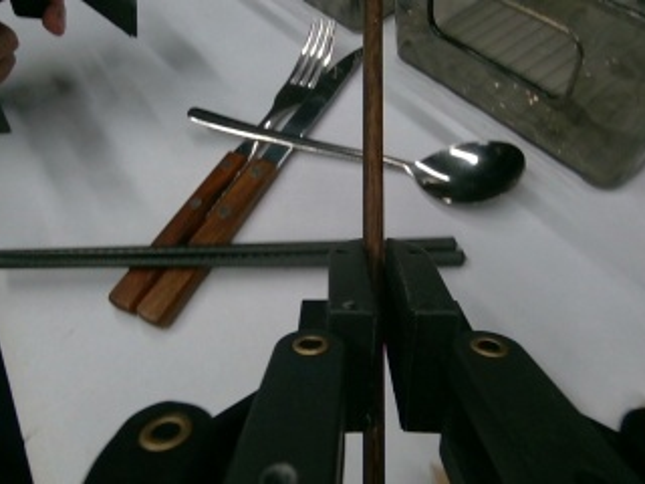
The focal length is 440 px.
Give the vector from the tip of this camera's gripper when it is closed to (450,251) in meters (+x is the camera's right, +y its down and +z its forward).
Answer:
(0.043, -0.003, 0.073)

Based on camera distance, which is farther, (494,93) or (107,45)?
(107,45)

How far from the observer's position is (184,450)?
53 mm

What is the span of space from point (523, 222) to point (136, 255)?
174 millimetres

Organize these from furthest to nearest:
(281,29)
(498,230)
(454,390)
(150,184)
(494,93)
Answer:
(281,29), (150,184), (494,93), (498,230), (454,390)

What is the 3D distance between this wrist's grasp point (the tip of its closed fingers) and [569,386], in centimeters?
9.8

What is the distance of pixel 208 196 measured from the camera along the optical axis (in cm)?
22.1

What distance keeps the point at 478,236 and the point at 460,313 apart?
0.423ft

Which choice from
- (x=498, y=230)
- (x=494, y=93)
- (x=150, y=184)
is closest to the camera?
(x=498, y=230)

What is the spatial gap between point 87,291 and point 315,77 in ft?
0.566

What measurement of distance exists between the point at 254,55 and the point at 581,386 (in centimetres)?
26.5

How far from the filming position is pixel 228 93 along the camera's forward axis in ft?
0.910

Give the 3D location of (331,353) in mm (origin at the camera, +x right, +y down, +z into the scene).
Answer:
(1, 17, 66)

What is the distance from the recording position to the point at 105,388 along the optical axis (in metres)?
0.187

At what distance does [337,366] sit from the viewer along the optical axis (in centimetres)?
6.3

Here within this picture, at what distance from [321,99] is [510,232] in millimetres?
129

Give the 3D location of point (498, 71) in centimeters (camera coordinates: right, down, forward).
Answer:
(8.2, -7.9, 20.1)

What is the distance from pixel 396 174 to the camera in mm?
218

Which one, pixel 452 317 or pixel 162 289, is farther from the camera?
pixel 162 289

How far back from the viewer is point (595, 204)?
188 millimetres

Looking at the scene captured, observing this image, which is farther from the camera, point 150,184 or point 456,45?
point 150,184

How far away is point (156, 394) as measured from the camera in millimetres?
181

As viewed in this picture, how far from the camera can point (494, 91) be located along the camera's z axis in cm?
21.1

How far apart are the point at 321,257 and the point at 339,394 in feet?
0.440

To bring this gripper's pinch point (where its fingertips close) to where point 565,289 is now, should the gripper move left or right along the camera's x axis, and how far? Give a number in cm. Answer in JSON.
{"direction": "right", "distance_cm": 8.6}

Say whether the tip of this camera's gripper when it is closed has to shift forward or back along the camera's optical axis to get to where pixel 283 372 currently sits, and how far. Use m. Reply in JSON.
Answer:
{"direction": "back", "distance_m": 0.050}

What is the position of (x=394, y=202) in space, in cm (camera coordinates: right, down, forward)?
(3.4, -1.9, 20.9)
